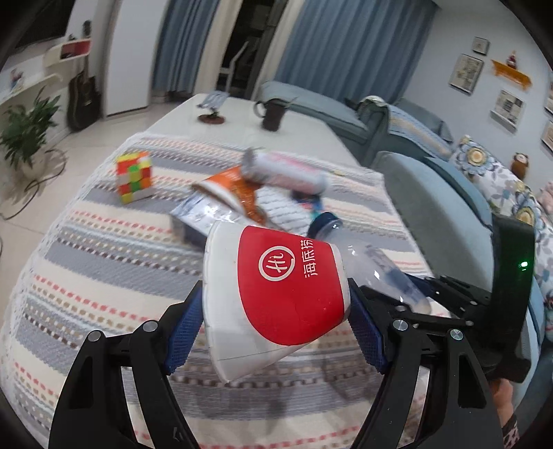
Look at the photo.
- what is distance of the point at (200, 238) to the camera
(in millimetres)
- That's 239 millimetres.
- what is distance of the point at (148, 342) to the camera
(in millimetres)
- That's 61 millimetres.
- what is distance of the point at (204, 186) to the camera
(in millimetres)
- That's 274 millimetres.
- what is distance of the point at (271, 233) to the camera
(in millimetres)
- That's 123 millimetres.
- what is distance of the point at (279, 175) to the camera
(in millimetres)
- That's 303 millimetres.
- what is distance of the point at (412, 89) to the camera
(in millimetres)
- That's 1720 millimetres.
